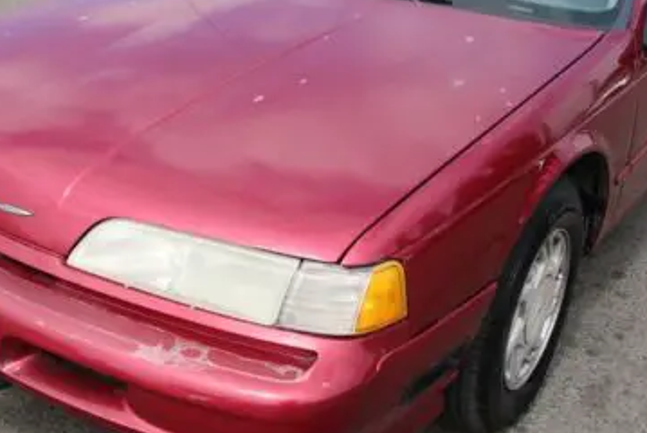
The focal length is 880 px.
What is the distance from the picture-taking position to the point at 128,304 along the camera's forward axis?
1.69 meters

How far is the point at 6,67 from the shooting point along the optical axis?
7.11 ft

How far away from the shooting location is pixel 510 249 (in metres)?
2.05

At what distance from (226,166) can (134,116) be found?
0.96 feet

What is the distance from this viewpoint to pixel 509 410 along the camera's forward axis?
91.9 inches

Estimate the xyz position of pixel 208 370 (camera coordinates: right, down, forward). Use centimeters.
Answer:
(-21, 28, 163)

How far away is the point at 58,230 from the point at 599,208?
1.63 m

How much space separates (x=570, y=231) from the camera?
2412 mm

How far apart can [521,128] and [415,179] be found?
389 mm

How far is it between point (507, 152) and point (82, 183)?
0.92m

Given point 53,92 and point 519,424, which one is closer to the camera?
point 53,92

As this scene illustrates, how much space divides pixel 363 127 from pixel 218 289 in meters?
0.53

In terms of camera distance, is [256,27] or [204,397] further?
[256,27]

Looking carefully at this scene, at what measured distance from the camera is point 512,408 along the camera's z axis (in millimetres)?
2357

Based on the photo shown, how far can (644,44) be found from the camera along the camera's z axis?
8.49 ft

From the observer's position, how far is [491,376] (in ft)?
7.05

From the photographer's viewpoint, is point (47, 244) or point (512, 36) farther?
point (512, 36)

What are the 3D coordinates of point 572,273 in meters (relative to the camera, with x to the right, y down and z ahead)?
(0.70, 0.16, 2.57)

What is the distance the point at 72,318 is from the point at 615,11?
1.78 meters

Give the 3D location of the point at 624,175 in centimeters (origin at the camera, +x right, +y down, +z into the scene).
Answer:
(92, -13, 277)

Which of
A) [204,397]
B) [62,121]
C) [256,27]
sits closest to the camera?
[204,397]

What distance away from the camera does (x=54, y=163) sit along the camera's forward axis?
1.79 meters

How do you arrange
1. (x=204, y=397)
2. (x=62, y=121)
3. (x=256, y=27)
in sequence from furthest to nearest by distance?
(x=256, y=27)
(x=62, y=121)
(x=204, y=397)
